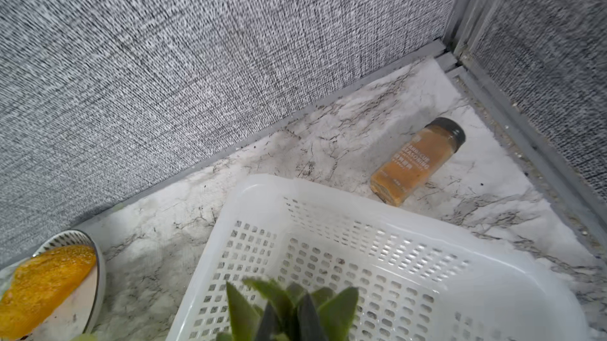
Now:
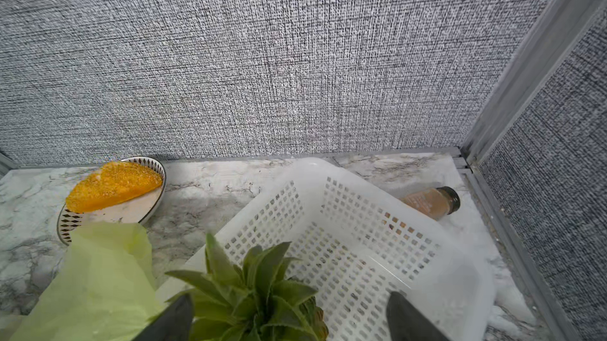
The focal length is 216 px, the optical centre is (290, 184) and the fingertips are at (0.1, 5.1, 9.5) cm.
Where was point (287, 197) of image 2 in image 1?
[245, 233]
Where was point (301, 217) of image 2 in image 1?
[275, 241]
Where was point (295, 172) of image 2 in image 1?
[241, 200]
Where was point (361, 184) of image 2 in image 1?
[328, 194]
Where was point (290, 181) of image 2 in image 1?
[237, 219]
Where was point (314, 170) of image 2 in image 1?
[263, 193]
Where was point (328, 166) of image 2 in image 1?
[276, 183]
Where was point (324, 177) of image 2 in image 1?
[279, 197]
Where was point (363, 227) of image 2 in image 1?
[354, 238]
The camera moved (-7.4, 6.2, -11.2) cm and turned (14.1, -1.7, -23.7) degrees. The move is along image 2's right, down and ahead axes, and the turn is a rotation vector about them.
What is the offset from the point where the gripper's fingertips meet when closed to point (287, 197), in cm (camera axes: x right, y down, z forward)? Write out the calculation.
In image 1: (245, 233)
Lens distortion: small
Without the rotation = (245, 233) rotated by (-14.1, 1.7, 23.7) degrees = (220, 268)
Shift in y = 268 - 197 = 71 px
Pixels from centre = 268 - 184 = 84 px
Depth = (focal length * move down - pixels from centre * move ahead) / shift = (216 * 6.2 - 84 * (-11.2)) / 71 = (1339.2 - (-940.8)) / 71 = 2280 / 71 = 32.1 cm
Right of the camera = (x - centre x) * depth / focal length = (287 - 290) * 32.1 / 216 = -0.4 cm
Down from the camera = (y - centre y) * depth / focal length = (197 - 184) * 32.1 / 216 = 1.9 cm
From the fingertips = (right, down, depth) - fingertips = (-0.4, 1.9, 32.1) - (0.1, 5.1, 9.5) = (-0.5, -3.2, 22.6) cm
Between the fingers? no
